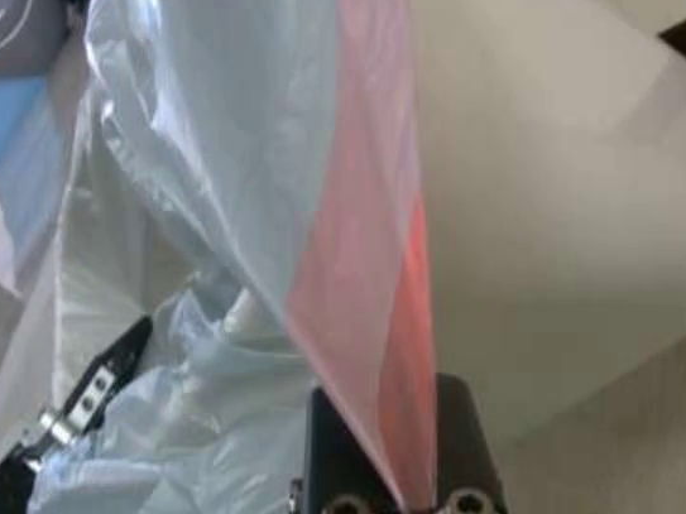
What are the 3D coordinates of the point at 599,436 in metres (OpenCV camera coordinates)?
(0.255, 0.134, 0.605)

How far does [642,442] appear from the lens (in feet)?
1.88

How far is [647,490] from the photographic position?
1.804ft

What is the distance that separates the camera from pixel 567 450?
2.040ft

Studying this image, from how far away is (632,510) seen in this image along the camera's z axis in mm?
551

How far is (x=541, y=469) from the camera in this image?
0.63m

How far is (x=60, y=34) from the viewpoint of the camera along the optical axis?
4.53m

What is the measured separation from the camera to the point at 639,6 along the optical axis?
15.51 inches

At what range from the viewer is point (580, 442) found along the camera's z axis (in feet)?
2.02

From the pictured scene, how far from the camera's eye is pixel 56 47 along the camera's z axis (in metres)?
4.50
